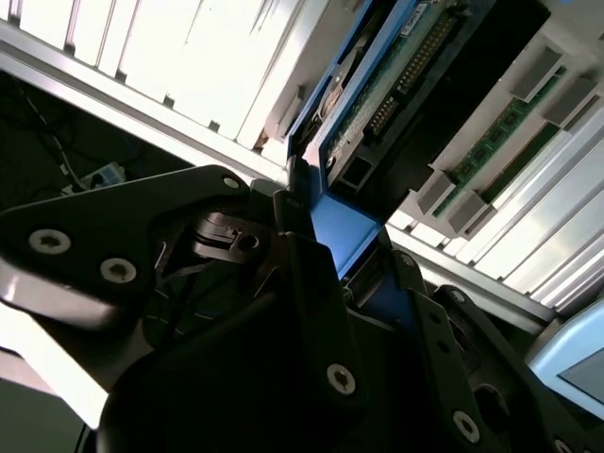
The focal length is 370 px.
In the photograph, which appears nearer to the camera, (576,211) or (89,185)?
(576,211)

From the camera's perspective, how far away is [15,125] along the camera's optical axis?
1.164m

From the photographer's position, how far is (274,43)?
0.277 m

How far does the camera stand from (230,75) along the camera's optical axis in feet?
0.947

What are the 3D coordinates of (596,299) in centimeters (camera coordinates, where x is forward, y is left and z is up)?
(38.3, -30.7, -7.8)

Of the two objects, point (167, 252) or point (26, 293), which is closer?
point (26, 293)

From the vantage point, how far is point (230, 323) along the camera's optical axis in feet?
0.244

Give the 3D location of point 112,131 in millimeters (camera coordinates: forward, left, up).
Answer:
(1175, 596, 295)

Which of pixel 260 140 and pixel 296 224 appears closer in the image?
pixel 296 224

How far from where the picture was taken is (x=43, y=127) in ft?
3.832

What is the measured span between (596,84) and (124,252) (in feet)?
1.052

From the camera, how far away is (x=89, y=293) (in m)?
0.062

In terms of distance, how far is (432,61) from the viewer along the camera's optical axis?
0.349 ft

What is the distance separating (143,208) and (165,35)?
9.61 inches

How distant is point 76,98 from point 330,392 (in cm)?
32.7

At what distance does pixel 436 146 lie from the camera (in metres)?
0.111

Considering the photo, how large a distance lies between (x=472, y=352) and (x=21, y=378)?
110mm
